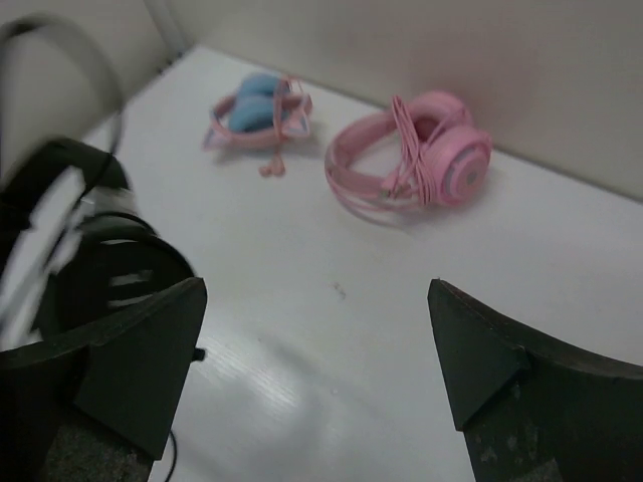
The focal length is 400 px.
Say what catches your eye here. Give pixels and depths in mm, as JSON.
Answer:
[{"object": "pink headphones", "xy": [422, 155], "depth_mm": 490}]

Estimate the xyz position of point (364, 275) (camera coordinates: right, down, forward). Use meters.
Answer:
(0.043, 0.048, 0.506)

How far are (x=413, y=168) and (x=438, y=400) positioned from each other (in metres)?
0.266

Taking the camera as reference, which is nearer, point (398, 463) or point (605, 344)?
point (398, 463)

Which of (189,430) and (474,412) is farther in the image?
(189,430)

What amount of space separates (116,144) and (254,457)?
490 mm

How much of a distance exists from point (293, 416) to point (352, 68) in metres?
0.511

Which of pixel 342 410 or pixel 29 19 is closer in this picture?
pixel 342 410

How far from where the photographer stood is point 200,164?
24.99 inches

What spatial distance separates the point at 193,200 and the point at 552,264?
0.504 meters

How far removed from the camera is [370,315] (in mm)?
477

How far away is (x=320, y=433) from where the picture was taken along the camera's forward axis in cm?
41.7

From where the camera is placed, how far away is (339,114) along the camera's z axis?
660 millimetres

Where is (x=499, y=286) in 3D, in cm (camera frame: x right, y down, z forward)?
(20.7, 5.9, 48.0)

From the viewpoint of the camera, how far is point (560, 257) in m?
0.491

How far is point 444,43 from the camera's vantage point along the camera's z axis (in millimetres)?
501

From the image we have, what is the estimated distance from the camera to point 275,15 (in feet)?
2.066

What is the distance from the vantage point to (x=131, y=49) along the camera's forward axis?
2.493 ft
